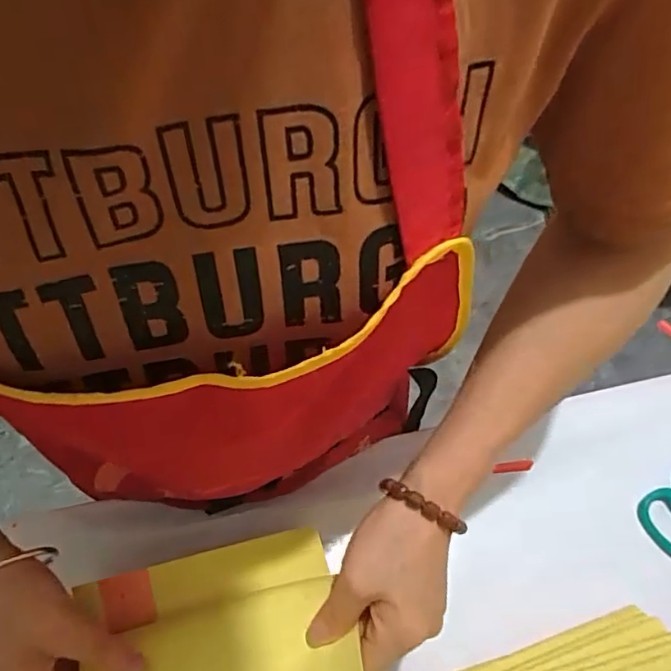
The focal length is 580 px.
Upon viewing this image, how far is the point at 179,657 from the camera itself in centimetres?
28.9

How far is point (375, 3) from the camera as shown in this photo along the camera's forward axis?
0.539ft

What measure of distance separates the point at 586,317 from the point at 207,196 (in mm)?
224

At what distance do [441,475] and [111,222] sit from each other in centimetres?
20.1

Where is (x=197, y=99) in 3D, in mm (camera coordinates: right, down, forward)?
(-38, -60, 168)

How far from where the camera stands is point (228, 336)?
210 millimetres

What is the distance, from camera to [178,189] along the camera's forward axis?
179 mm

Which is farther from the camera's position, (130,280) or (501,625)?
(501,625)

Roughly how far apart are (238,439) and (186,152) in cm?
12.5

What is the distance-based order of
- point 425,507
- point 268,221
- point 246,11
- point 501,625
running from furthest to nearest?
1. point 501,625
2. point 425,507
3. point 268,221
4. point 246,11

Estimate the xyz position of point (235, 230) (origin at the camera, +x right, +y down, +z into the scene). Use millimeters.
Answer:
(-33, -30, 190)

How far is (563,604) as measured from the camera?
20.25 inches

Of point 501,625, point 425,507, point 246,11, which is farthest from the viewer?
point 501,625

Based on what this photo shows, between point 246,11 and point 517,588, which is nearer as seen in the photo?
point 246,11

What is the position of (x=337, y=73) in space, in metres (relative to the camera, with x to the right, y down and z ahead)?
(-0.001, -0.066, 0.172)

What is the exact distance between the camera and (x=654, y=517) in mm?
440

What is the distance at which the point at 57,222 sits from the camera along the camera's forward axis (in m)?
0.17

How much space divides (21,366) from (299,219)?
110 mm

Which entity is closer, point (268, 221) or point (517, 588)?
point (268, 221)

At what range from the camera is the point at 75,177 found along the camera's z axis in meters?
0.17

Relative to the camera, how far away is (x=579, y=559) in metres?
0.53

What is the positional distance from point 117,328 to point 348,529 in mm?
263

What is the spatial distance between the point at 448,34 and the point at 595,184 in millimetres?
128
